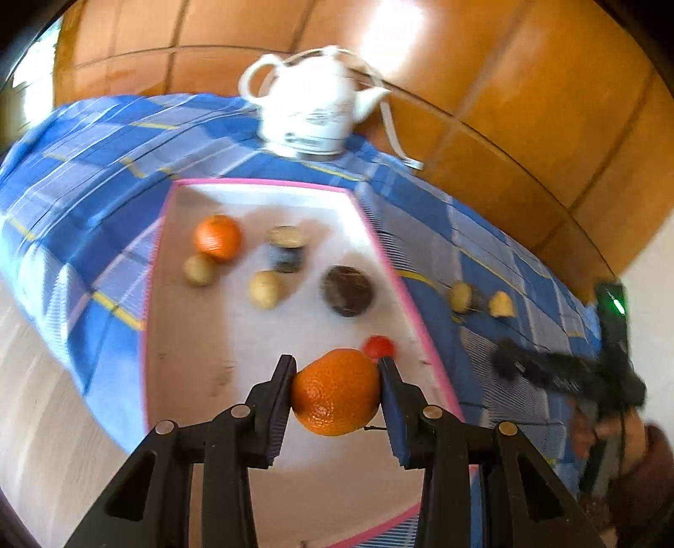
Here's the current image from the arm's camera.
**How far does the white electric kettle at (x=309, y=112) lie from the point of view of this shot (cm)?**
30.7

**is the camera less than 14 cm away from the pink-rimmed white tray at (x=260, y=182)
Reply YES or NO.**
NO

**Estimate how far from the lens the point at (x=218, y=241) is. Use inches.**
6.9

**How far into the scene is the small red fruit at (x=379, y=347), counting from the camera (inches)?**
6.9

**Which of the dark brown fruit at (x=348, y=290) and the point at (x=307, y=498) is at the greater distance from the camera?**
dark brown fruit at (x=348, y=290)

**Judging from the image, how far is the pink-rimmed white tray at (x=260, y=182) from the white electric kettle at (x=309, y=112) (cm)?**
16.7

